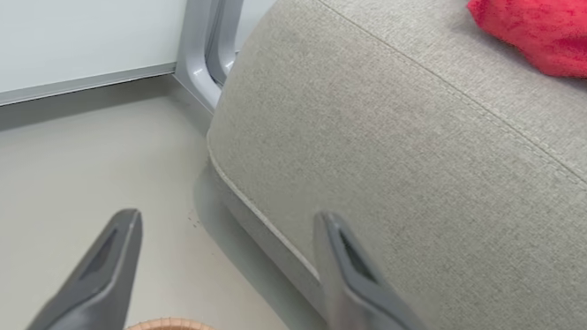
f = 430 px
Range to the surface at (322,172)? Give it in centimeters.
39.6 centimeters
Checking: how far is the surface at (184,229) from my camera right now? Give it in centimeters.
55.6 centimeters
I want to know how far the surface at (503,15) is from the camera. Give it in centimeters.
35.7 centimeters
How far from the camera would you say the surface at (260,201) is? Give it in centimeters.
46.2 centimeters
What depth would a depth sensor at the camera report for the surface at (202,63)? Give it in centimeters.
70.4 centimeters
What's the camera depth reading for the surface at (18,24)? Give it in centimeters.
47.3 centimeters
From this vantage point, how far off is the surface at (353,298)? Give it in centimeters.
8.4 centimeters
